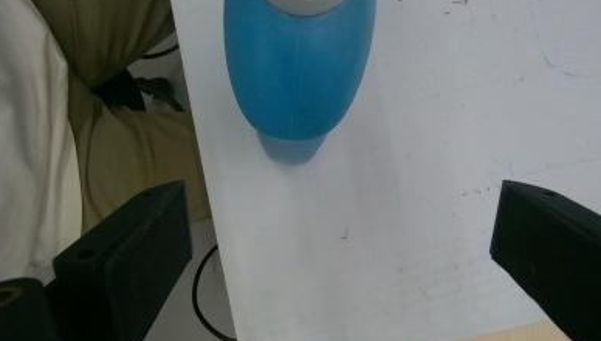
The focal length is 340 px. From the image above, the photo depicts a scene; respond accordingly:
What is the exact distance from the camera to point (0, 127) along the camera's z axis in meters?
0.313

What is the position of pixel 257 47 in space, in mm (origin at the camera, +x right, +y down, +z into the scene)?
(-13, -39, 107)

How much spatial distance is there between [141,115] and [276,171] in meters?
0.251

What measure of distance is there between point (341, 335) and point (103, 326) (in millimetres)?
239

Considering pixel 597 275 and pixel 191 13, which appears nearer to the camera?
pixel 597 275

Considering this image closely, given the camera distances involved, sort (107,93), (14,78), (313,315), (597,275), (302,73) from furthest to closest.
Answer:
1. (107,93)
2. (14,78)
3. (313,315)
4. (302,73)
5. (597,275)

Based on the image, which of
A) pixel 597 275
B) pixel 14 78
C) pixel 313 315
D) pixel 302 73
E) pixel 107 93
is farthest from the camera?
pixel 107 93

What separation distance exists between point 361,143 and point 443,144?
70 mm

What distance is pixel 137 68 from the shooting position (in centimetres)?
102.6

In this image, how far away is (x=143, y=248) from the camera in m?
0.073

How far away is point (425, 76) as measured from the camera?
28.2 cm

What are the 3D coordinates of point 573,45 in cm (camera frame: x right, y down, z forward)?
(23.9, -10.9, 28.7)

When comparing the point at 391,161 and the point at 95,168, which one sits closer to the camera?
the point at 391,161

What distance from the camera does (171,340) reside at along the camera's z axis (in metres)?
0.898

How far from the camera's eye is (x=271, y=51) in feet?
0.350

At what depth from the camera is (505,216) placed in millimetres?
89

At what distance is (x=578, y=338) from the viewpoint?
0.222 ft

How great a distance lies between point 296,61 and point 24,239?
36.5 centimetres

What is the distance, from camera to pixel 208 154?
10.77 inches

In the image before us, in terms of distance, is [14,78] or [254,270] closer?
[254,270]

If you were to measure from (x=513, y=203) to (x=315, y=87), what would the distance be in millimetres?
68

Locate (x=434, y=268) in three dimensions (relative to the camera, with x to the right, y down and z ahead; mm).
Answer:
(111, 81, 273)

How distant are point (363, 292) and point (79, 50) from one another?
1.424 feet
